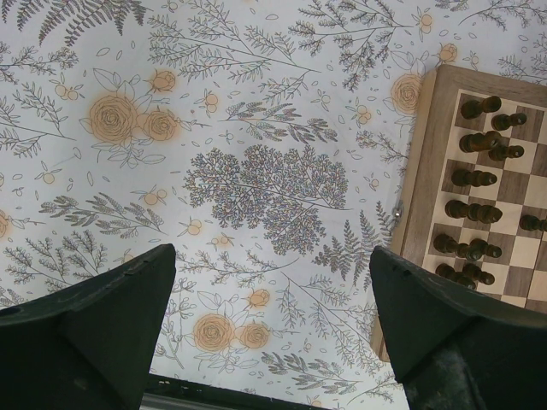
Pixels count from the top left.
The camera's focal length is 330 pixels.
### How far must I translate sideways so my jaws align with the dark brown pawn @ (x=462, y=177) in mm?
right: 176 mm

### How far the fingers are from the flowery cloth @ (x=236, y=131) in mm?
186 mm

### Left or right of the claw is the board @ (x=519, y=191)?
right

### gripper pushed 300 mm where it points... still short of the board @ (x=519, y=191)? Yes or no?
no

### Forward distance along the gripper's axis, fingertips to the dark brown pawn @ (x=462, y=177) in mm?
140 mm

